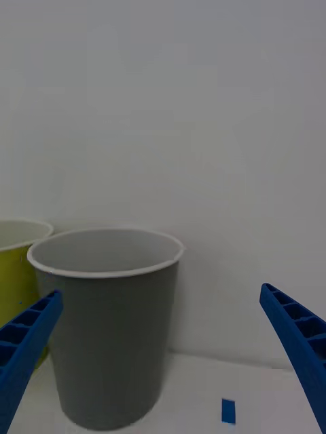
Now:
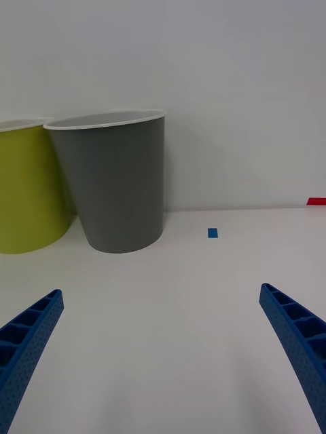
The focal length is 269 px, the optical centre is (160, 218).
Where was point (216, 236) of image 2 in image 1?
[233, 420]
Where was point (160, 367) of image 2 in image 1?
out of view
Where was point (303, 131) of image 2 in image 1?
out of view
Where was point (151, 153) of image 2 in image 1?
[157, 306]
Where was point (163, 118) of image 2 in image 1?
[178, 262]
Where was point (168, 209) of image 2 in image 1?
[172, 350]
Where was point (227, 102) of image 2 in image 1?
[259, 238]
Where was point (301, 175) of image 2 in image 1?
out of view
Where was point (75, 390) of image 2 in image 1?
out of view
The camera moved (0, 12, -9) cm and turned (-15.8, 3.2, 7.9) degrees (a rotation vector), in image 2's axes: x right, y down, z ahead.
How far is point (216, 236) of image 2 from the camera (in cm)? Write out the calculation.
Match in image 1: (233, 420)
Lens distortion: too large to triangulate
Estimated depth ≈ 52.0 cm
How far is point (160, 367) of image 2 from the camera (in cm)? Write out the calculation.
Match in image 1: out of view, so can't triangulate
Estimated depth ≈ 28.6 cm
